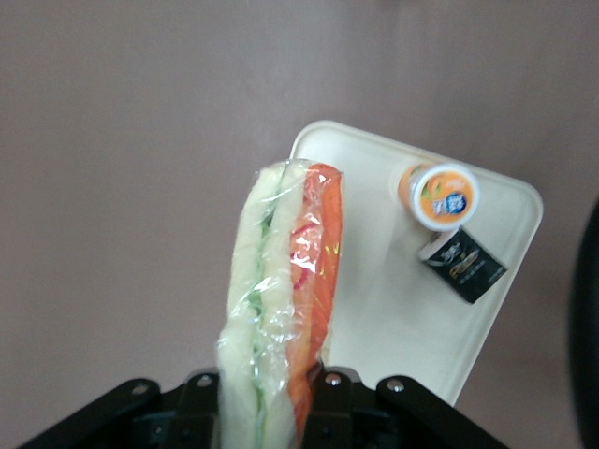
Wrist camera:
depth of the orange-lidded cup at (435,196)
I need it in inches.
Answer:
Approx. 12 in.
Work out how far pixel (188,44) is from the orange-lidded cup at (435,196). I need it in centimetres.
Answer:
Approx. 29 cm.
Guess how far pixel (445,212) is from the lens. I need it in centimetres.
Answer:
Approx. 30 cm.
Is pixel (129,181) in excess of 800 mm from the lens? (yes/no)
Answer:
No.
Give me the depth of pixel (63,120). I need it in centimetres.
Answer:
Approx. 39 cm.
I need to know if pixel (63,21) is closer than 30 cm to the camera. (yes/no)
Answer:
No.
